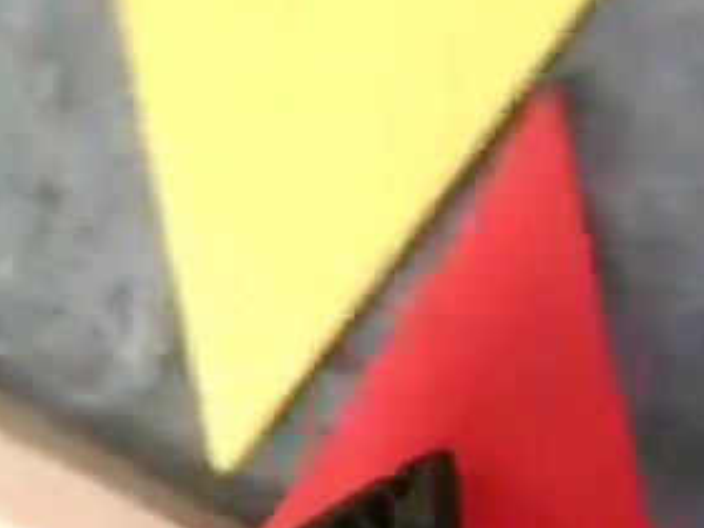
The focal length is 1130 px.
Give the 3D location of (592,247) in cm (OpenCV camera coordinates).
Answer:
(2.7, -0.2, 12.8)

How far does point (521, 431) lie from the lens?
0.417 ft

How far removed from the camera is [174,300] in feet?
0.453

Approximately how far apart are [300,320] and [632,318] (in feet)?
0.125

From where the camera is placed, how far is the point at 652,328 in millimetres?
128

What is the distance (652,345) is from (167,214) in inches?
2.24

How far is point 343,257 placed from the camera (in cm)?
12.8

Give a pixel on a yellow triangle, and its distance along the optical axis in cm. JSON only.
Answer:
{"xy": [363, 16], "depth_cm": 12.5}

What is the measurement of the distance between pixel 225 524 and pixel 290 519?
0.40 inches

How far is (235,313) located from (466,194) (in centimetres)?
2.9

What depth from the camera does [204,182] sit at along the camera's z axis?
0.129 m

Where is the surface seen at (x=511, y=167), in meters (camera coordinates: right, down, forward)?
(0.017, -0.011, 0.122)

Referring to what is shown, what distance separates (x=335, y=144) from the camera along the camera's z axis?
0.127 meters

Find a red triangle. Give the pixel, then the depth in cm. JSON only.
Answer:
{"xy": [506, 491], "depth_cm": 12.8}

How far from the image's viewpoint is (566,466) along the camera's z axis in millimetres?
127

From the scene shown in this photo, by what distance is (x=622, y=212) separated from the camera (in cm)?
12.7
